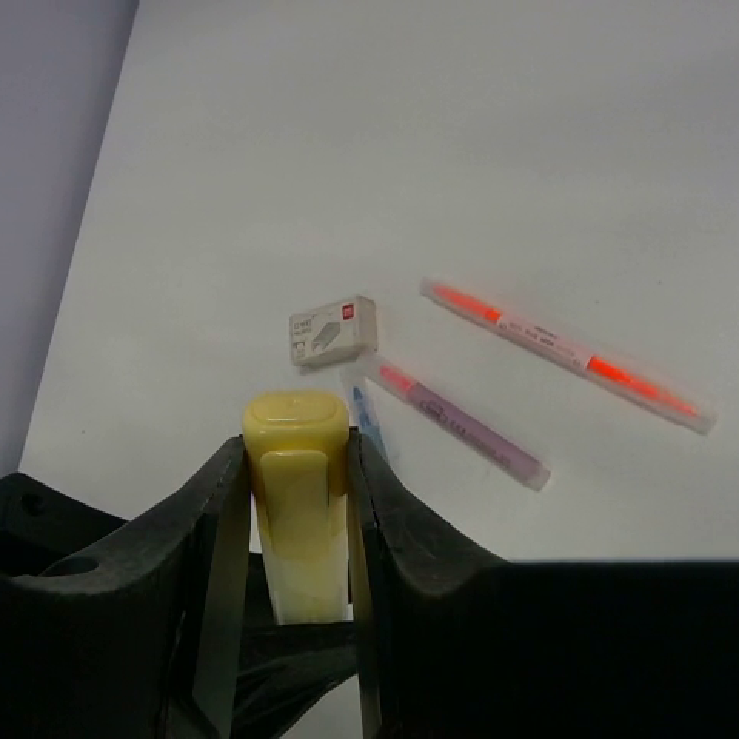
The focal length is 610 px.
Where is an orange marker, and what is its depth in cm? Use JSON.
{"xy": [648, 393], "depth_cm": 24.7}
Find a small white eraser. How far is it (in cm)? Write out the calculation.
Position in the image: (334, 331)
Opposite edges: (326, 305), (340, 360)
Size in the image = sqrt((340 - 326)^2 + (360 - 305)^2) = 57 px
Actual size: about 3.3 cm
Depth = focal length * actual size / size in the image = 610 * 3.3 / 57 = 35.3 cm
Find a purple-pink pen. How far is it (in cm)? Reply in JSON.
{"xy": [522, 465], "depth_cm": 27.2}
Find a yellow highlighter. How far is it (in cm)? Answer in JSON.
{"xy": [296, 431], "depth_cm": 12.7}
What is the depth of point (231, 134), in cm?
46.8
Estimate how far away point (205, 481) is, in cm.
11.4
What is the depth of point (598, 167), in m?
0.281
